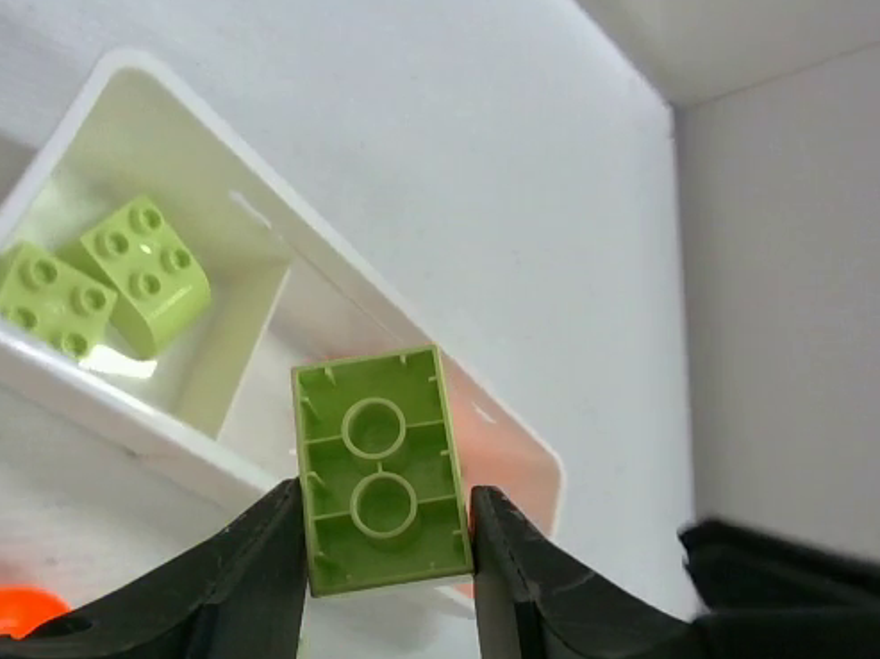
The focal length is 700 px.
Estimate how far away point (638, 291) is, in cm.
63.2
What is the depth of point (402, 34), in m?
0.39
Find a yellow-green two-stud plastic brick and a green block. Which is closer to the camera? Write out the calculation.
Yellow-green two-stud plastic brick: pixel (132, 250), depth ~ 23.0 cm
Green block: pixel (382, 497), depth ~ 14.2 cm
Compare the depths: 14.2 < 23.0
Closer to the camera: green block
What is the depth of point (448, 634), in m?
0.39
